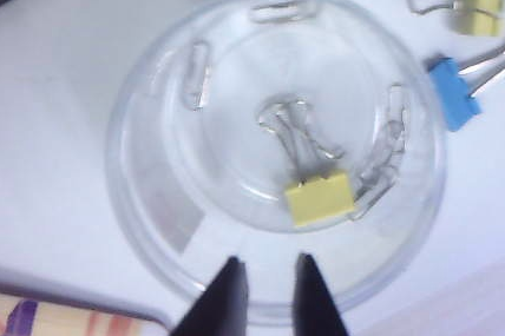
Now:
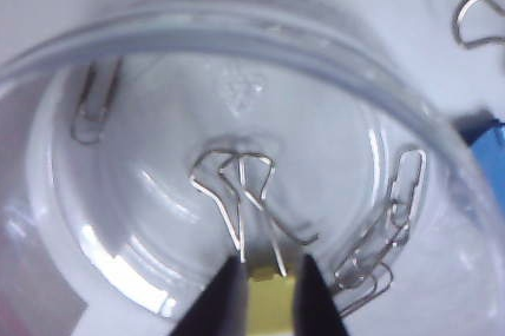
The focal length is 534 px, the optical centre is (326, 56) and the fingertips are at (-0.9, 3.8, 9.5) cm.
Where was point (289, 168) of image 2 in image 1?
[322, 110]
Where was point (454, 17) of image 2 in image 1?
out of view
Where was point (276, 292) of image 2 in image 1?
[324, 187]
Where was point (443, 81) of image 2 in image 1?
[408, 38]
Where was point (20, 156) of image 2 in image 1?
[157, 124]
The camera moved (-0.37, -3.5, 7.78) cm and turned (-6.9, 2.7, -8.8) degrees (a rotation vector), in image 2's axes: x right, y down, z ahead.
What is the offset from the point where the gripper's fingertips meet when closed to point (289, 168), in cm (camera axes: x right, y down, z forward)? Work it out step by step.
Match in image 1: (322, 110)
Lens distortion: small
Without the rotation = (322, 110) rotated by (6.9, -2.7, 8.8) degrees = (294, 43)
Parallax in y = 43 - 168 = -125 px
Pixels from centre = 43 - 56 = -13 px
Depth = (focal length * move down - pixels from centre * move ahead) / parallax = (534 * (-3.5) - (-13) * 7.78) / (-125) = (-1869 - (-101.14)) / (-125) = -1767.86 / (-125) = 14.1 cm
Right of the camera = (x - centre x) * depth / focal length = (289 - 326) * 14.1 / 534 = -1.0 cm
Down from the camera = (y - centre y) * depth / focal length = (168 - 56) * 14.1 / 534 = 3.0 cm
Offset = (right, down, depth) - fingertips = (-1.0, 3.0, 14.1) - (-0.9, 3.8, 9.5) = (-0.1, -0.8, 4.6) cm
Would closing now pinch that exact spot? no
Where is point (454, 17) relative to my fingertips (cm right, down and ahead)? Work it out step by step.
Match in image 1: out of view, so can't triangulate
Estimated depth ~ 13.0 cm
Right of the camera = (x - centre x) * depth / focal length = (454 - 326) * 13.0 / 534 = 3.1 cm
Down from the camera = (y - centre y) * depth / focal length = (17 - 56) * 13.0 / 534 = -0.9 cm
Offset = (right, down, depth) - fingertips = (3.1, -0.9, 13.0) - (-0.9, 3.8, 9.5) = (4.0, -4.7, 3.5) cm
Would closing now pinch that exact spot? no
